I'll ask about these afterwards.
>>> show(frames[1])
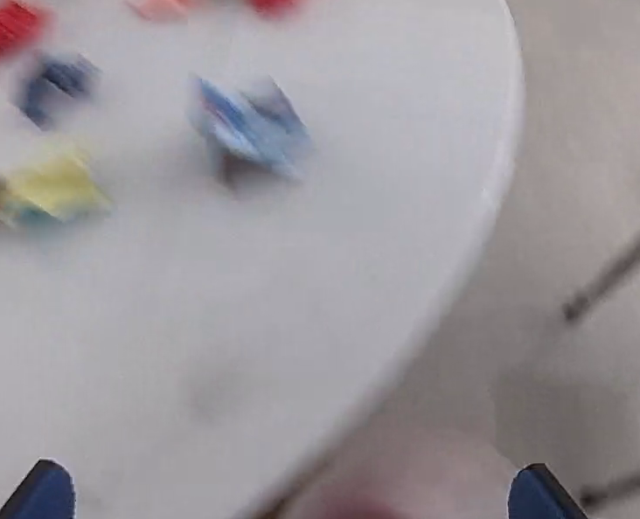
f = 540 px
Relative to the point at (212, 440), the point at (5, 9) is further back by 0.126 m.
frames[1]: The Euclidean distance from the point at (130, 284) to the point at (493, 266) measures 1.018 m.
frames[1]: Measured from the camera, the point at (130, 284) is 0.282 m away.
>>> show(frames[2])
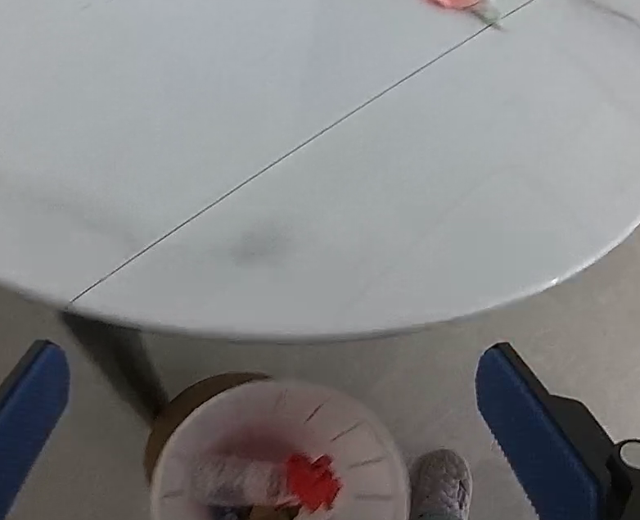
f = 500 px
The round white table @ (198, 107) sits 0.353 m from the camera.
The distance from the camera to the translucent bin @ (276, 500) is 0.593 m.
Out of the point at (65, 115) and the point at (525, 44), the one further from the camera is the point at (525, 44).
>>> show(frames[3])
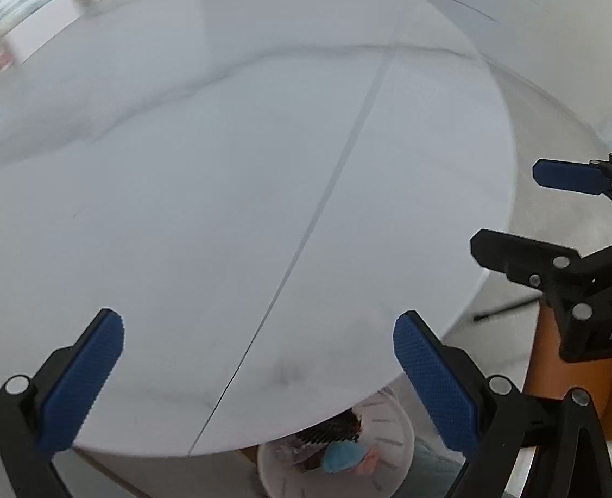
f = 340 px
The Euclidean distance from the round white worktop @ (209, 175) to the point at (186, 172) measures 0.026 m.
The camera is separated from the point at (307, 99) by 0.404 m.
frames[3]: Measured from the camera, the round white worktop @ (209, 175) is 0.343 m away.
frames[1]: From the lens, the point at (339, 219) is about 0.309 m away.
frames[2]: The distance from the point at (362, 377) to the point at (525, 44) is 0.757 m.
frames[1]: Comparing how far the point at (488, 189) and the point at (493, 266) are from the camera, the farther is the point at (493, 266).
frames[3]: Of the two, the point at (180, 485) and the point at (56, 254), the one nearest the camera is the point at (56, 254).
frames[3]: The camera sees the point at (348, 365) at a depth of 0.287 m.
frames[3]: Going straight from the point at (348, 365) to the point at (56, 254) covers 0.317 m.
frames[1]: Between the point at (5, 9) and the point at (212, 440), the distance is 0.390 m.
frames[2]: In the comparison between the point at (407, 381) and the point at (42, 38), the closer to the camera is the point at (42, 38).
